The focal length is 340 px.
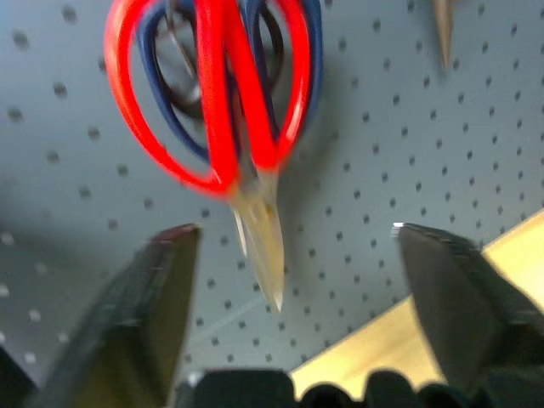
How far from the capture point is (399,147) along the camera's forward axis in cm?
23.7

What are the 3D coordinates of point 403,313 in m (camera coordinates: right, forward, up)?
(0.118, 0.300, -0.097)

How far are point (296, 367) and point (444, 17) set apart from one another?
0.295 meters

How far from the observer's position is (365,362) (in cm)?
28.1

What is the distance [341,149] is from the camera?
0.734ft

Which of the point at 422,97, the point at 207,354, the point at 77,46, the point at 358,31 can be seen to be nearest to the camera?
the point at 77,46

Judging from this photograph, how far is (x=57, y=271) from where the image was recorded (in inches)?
8.11

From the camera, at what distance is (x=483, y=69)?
23.2cm

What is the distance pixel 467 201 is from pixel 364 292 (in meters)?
0.116

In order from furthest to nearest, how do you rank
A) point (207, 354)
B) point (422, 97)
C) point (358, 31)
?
point (207, 354) → point (422, 97) → point (358, 31)

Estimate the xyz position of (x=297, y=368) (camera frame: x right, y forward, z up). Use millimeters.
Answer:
(23, 307, -150)

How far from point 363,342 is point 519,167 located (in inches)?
7.96

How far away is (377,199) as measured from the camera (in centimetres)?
25.1

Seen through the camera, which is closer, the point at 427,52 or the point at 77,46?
the point at 77,46

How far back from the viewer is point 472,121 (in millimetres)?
248

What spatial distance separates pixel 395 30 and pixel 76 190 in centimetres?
21.1

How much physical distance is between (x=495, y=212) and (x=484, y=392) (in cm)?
29.6

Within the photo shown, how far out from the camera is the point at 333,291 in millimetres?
279

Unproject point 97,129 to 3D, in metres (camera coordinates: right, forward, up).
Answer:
(-0.093, 0.178, 0.041)

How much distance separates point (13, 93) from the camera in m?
0.161

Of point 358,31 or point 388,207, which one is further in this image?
point 388,207

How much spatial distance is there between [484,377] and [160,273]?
6.4 centimetres

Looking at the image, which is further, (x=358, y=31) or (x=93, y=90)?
(x=358, y=31)
